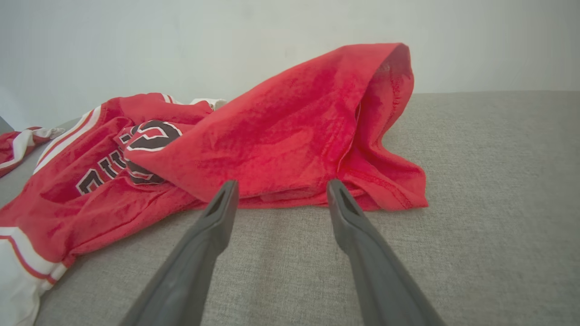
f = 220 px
Farther one, point (112,66) or point (253,69)? point (112,66)
which one is more distant point (141,250) or point (488,127) point (488,127)
Check whether the distance from the camera to the garment at (281,136) is below 30 cm. Return a boolean. True
Report the depth value at point (70,245). Give it in cm. A rough figure will do. Leave out the unit. 16
Need depth of point (260,275) from the camera. Give it in cm. A rough figure will do. Leave out the unit. 14
